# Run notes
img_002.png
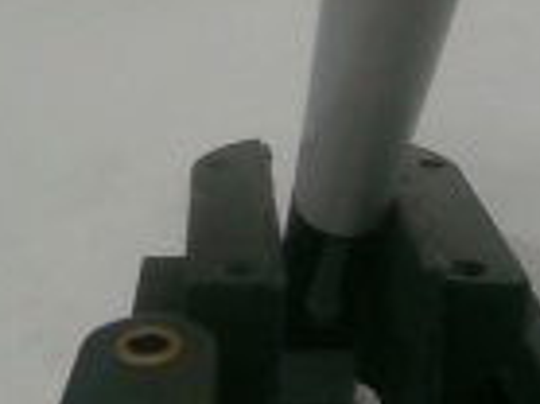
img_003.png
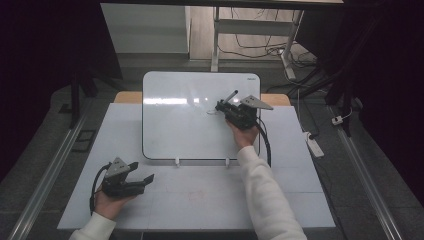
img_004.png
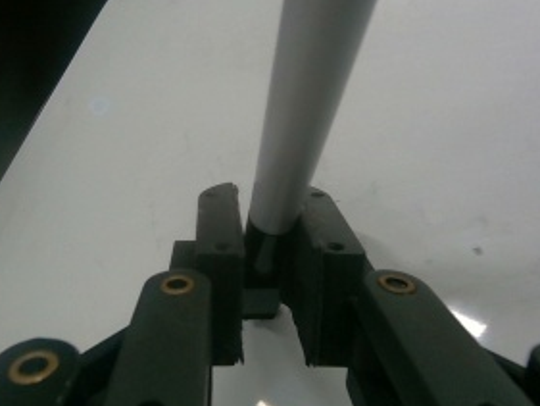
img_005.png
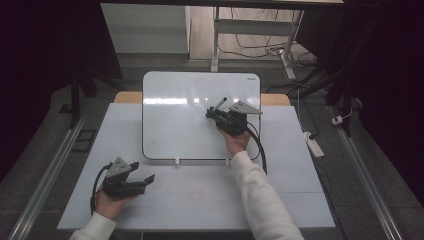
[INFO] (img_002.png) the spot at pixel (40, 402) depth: 15.3 centimeters
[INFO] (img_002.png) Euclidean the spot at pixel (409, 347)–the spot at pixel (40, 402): 9.2 centimeters
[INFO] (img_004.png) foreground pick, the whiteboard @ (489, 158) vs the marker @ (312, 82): the marker
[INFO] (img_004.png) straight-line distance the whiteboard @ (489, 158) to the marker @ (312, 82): 6.7 centimeters
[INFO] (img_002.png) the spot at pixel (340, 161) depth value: 8.3 centimeters
